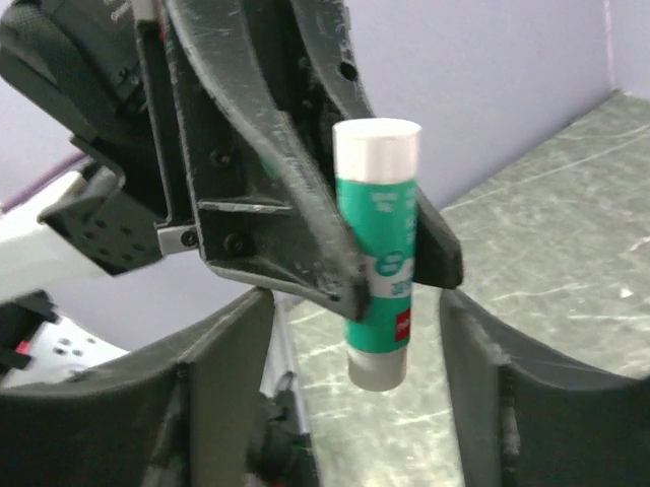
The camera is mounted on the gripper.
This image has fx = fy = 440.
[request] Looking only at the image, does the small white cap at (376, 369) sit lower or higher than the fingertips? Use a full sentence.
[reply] In the image, the small white cap at (376, 369) appears lower than the fingertips.
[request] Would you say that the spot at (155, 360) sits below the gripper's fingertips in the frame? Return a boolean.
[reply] True.
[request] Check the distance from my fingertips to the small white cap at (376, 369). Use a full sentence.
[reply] The small white cap at (376, 369) sits 3.3 cm from the gripper's fingertips.
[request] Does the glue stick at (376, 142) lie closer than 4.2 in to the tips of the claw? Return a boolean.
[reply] true
